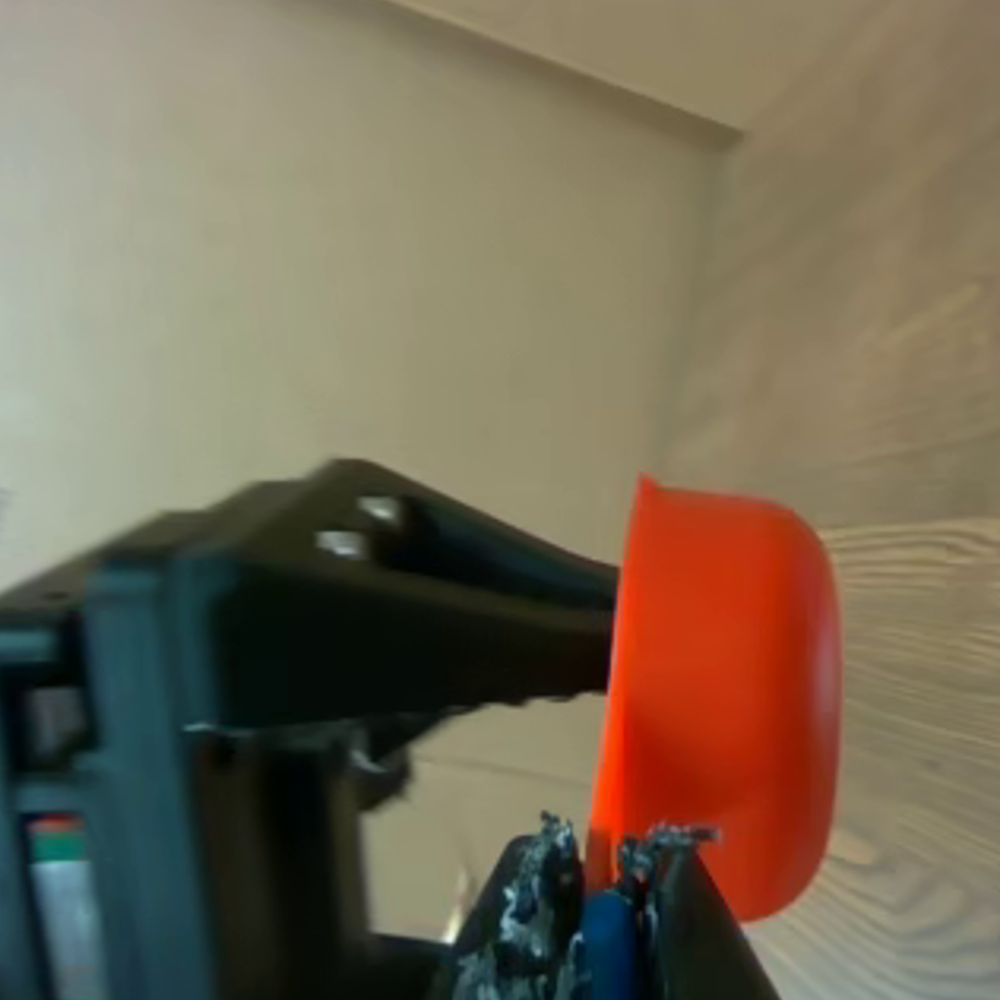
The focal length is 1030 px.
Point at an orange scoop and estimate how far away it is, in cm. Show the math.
Pixel: (723, 694)
Endpoints: (613, 689), (836, 717)
Span in the image = sqrt((836 - 613)^2 + (717 - 689)^2) = 225 px
Actual span ≈ 2.8 cm
Distance = focal length * actual span / span in the image = 1030 * 2.8 / 225 = 12.8 cm
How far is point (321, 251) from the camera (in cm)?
85.6
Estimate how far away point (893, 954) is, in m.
0.47
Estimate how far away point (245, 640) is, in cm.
11.3
